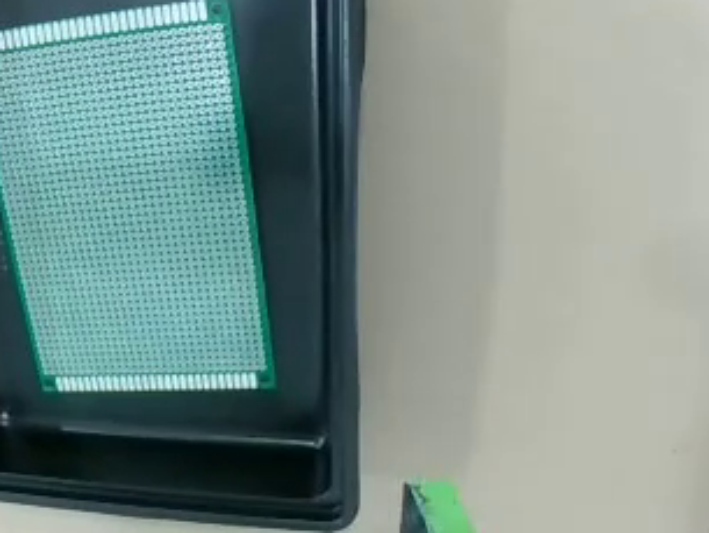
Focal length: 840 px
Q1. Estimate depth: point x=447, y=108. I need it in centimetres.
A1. 23.0 cm

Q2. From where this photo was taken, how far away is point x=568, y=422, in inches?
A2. 10.4 in

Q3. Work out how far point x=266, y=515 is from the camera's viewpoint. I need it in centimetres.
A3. 24.8 cm

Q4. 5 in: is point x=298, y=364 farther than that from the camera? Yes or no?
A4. yes

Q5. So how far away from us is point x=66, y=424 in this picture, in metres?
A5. 0.270 m

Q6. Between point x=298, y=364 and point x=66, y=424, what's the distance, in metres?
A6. 0.084 m

